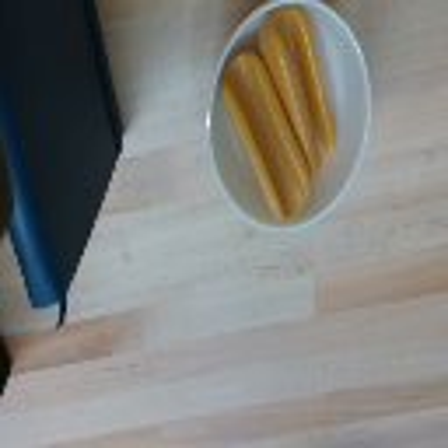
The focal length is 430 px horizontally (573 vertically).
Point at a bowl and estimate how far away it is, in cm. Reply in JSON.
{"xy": [344, 64], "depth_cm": 30.8}
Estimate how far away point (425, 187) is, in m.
0.358
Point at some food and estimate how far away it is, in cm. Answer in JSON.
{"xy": [278, 106], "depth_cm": 29.7}
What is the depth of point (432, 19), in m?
0.310
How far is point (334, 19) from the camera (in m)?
0.286
